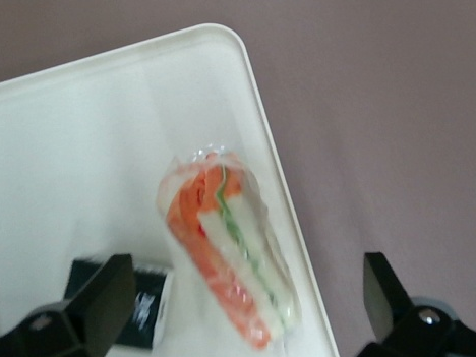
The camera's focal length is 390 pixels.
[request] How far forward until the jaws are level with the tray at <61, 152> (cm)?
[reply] Looks like 18.1 cm.
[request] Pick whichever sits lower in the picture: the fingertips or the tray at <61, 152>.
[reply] In the picture, the fingertips appear lower than the tray at <61, 152>.
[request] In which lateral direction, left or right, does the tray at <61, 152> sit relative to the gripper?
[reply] Left, no doubt.
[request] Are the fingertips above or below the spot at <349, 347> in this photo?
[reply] The fingertips appear above the spot at <349, 347> in the photo.
